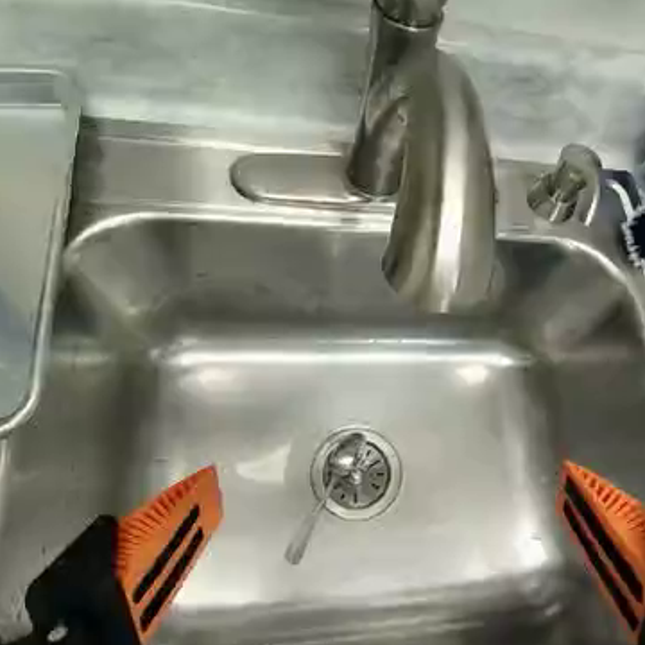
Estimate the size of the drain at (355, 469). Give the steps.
Physical size ~ 11.2 cm
Endpoints: (355, 427), (355, 518)
Apparent size = 518 - 427 = 91 px
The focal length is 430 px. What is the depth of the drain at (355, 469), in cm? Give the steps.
Depth = focal length * physical size / apparent size = 430 * 11.2 / 91 = 52.9 cm
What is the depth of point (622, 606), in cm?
13.3
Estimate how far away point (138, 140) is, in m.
0.388
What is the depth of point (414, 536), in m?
0.523
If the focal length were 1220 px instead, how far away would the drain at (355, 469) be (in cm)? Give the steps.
Depth = focal length * physical size / apparent size = 1220 * 11.2 / 91 = 150.2 cm
